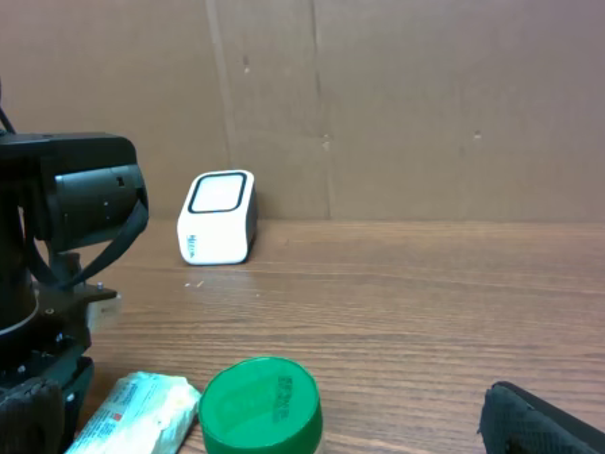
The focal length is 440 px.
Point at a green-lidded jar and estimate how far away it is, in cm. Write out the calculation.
Location: (261, 416)
Edges: (203, 428), (322, 418)
Size in the image = sqrt((322 - 203)^2 + (428 - 418)^2) = 119 px
Real size: about 6.1 cm
Distance from the camera = focal length * real size / size in the image = 440 * 6.1 / 119 = 22.6 cm
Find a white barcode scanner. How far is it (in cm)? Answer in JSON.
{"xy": [216, 227], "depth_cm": 54.2}
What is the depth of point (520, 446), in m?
0.080
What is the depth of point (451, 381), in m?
0.338
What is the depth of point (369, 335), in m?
0.399
